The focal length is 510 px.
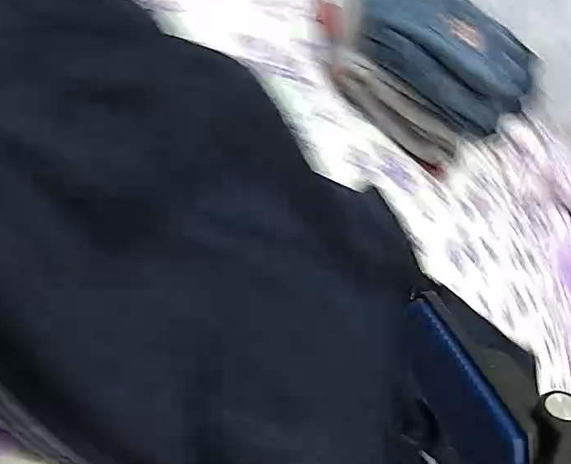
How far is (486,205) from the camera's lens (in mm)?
793

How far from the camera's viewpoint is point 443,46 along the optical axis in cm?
49.4

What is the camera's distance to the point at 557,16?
0.925 meters

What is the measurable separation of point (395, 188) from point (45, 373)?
441mm

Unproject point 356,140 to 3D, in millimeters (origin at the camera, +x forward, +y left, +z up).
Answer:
(496, -72, 88)

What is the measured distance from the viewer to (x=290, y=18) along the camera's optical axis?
517 millimetres

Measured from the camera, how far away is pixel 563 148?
1115 millimetres

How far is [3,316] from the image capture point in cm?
10.5

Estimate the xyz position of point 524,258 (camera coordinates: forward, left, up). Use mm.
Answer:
(852, -433, -59)

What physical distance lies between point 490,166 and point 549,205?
0.807 feet

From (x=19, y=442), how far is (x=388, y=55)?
0.485 metres

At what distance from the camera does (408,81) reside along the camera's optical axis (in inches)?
20.70

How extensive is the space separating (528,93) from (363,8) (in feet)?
0.746

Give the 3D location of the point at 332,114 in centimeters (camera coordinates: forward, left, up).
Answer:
(48.1, -4.7, 11.1)

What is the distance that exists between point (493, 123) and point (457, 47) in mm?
109

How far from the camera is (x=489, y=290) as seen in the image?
59.7 centimetres

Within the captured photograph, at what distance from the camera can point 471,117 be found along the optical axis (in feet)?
1.809

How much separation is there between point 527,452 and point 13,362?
0.108 metres
